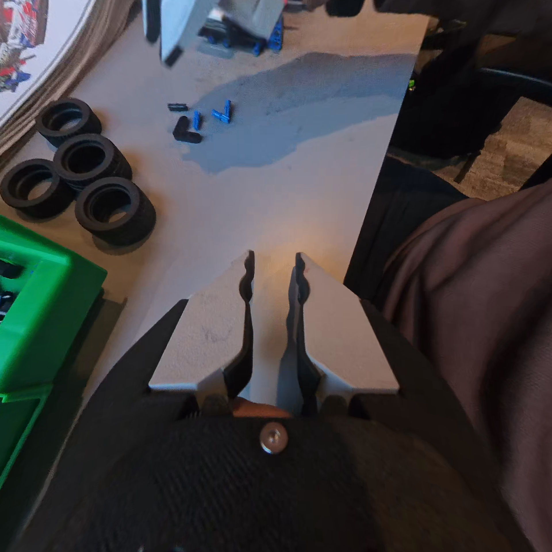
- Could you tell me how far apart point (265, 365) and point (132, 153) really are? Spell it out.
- One hundred ninety-nine millimetres.
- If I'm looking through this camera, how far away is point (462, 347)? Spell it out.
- One hundred thirty-four millimetres.
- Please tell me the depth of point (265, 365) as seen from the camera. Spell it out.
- One hundred forty-four millimetres.
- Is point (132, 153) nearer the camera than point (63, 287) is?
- No.
